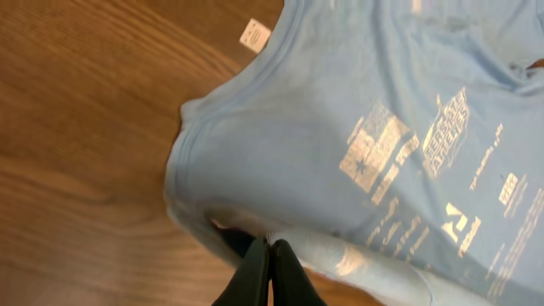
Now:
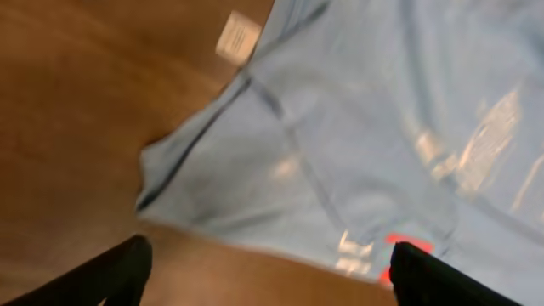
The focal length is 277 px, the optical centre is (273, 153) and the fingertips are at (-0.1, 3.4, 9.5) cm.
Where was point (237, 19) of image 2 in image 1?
[254, 24]
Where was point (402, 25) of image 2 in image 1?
[372, 35]
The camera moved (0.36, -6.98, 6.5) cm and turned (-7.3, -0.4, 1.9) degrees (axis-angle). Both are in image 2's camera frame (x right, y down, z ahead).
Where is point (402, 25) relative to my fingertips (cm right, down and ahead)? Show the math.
Same point in image 1: (372, 35)
Lens distortion: small
With the camera's turn undone = (372, 35) rotated by (7.3, 0.4, -1.9) degrees = (376, -13)
Disparity in y = -13 − 25 = -38 px
Pixels from centre = -13 − 153 = -166 px
Depth = (focal length × move down − pixels from centre × move ahead) / disparity = (277 × (-6.98) − (-166) × 6.5) / (-38) = (-1933.46 − (-1079)) / (-38) = -854.46 / (-38) = 22.5 cm
Right of the camera ≈ 10.6 cm
Down from the camera ≈ -10.5 cm
From the fingertips = (right, down, depth) − fingertips = (10.6, -10.5, 22.5) − (-0.1, 3.4, 9.5) = (10.7, -13.9, 13.0) cm
Between the fingers? no
